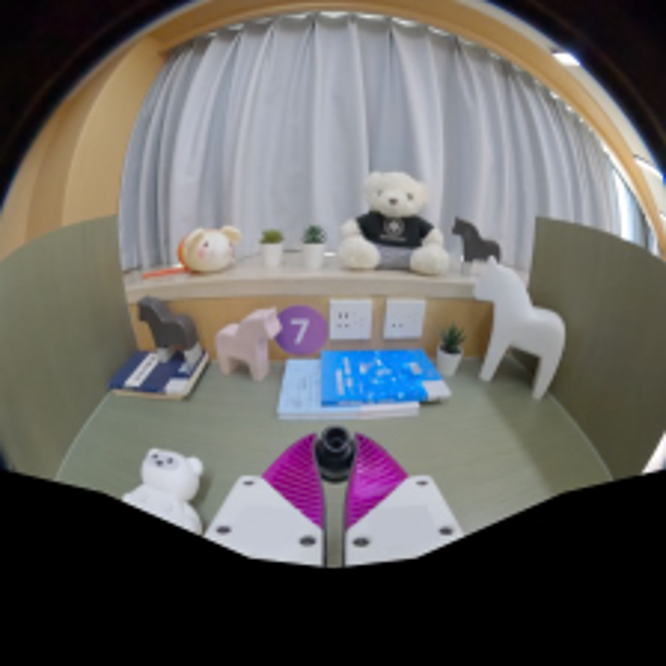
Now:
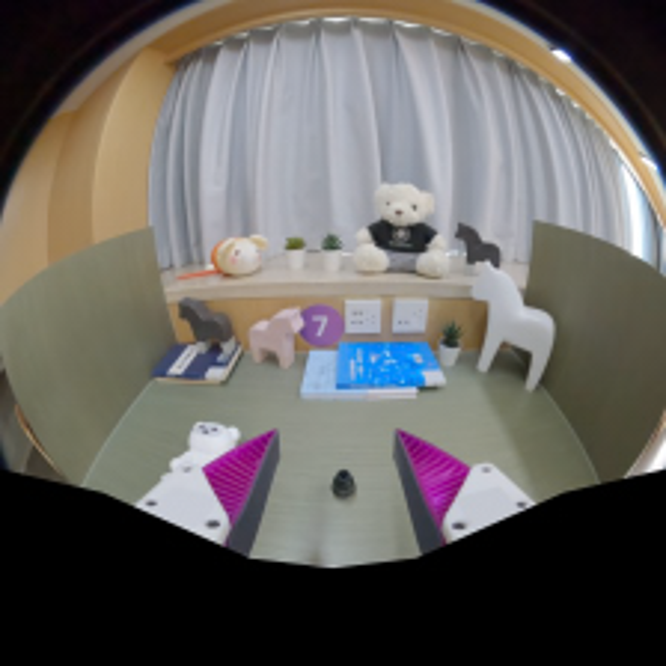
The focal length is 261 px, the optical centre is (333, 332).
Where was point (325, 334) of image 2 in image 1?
[305, 340]
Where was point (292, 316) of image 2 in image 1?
[267, 318]
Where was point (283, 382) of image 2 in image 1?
[257, 397]
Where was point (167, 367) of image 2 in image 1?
[125, 378]
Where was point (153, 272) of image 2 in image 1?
[114, 267]
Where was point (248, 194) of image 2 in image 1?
[223, 187]
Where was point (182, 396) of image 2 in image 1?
[141, 413]
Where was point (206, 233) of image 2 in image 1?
[176, 228]
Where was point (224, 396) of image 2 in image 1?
[187, 415]
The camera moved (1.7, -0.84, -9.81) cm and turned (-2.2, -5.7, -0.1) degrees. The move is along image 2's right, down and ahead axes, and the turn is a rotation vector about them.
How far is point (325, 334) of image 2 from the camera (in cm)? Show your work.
Same point in image 1: (305, 340)
Lens distortion: small
Corrected for the turn = (305, 340) rotated by (2.2, 5.7, 0.1) degrees = (331, 330)
Shift in x = 331 - 325 = 6 px, too small to triangulate
Depth by eye ≈ 66.6 cm
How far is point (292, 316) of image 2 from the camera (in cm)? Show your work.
Same point in image 1: (267, 318)
Lens distortion: small
Corrected for the turn = (267, 318) rotated by (2.2, 5.7, 0.1) degrees = (294, 308)
Shift in y = 308 - 316 = -8 px, too small to triangulate
Depth by eye ≈ 56.6 cm
